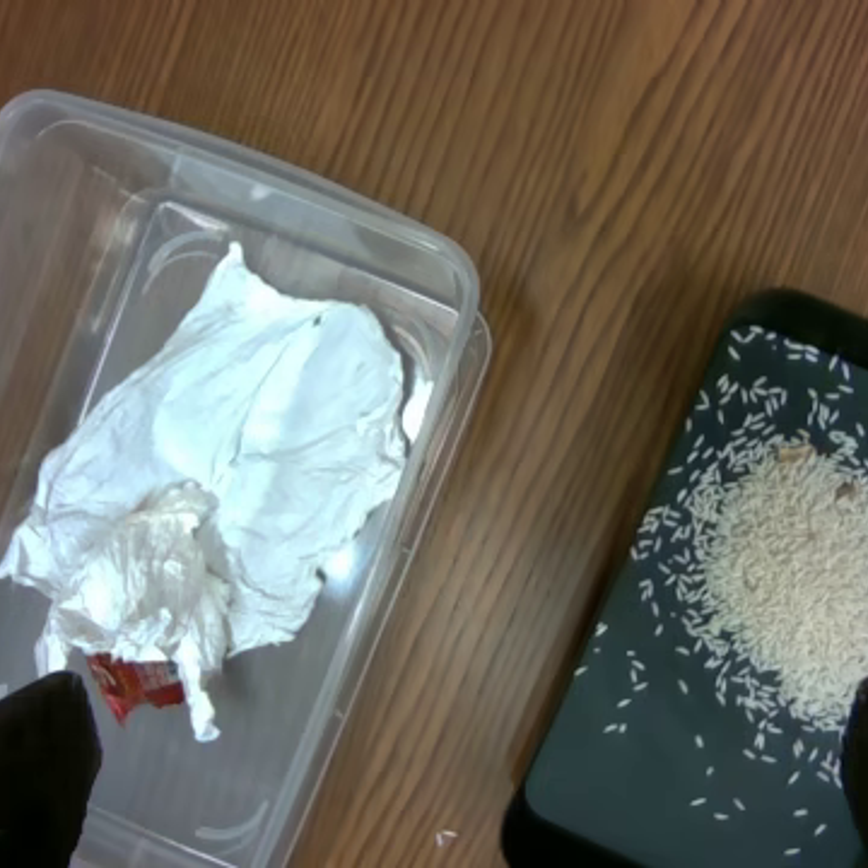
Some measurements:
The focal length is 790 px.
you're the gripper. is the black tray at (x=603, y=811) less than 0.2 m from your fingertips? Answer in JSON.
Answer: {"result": false}
